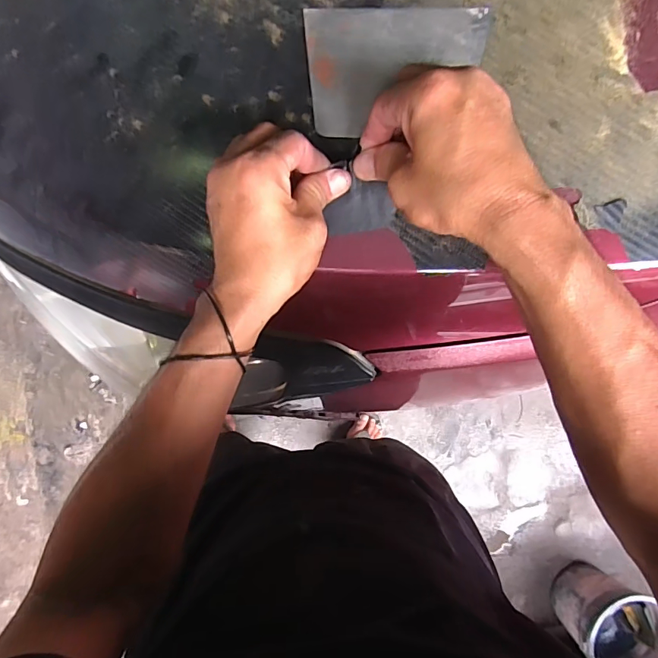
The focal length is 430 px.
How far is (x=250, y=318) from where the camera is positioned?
0.295 m

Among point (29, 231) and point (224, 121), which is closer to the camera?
point (224, 121)

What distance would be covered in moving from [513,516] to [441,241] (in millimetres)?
1329

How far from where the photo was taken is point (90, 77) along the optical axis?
401 millimetres

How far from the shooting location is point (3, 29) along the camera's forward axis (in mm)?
418

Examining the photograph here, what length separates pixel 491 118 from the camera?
10.32 inches

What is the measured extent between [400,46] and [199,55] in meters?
0.166

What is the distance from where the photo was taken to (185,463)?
28.2 centimetres

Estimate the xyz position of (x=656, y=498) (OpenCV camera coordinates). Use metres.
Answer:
(0.180, 0.094, 0.231)

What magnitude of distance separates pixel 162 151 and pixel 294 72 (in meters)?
0.129

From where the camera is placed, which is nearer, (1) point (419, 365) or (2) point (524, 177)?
(2) point (524, 177)

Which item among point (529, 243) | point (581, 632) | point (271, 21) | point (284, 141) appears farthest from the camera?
point (581, 632)

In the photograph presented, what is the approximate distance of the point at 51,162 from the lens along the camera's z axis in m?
0.415

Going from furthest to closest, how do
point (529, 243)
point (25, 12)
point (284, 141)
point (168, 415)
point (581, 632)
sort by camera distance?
1. point (581, 632)
2. point (25, 12)
3. point (284, 141)
4. point (168, 415)
5. point (529, 243)

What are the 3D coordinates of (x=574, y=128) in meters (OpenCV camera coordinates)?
(0.188, -0.151, 0.346)

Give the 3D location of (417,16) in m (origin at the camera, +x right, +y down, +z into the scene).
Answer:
(0.068, -0.240, 0.359)

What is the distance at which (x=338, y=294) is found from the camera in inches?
15.08

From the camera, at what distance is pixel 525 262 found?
9.72 inches

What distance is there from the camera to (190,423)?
0.926ft

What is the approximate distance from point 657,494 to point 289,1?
435 mm

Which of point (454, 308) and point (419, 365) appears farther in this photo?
point (419, 365)

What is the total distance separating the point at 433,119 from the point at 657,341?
17.8 cm

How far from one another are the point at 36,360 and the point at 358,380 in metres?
1.191
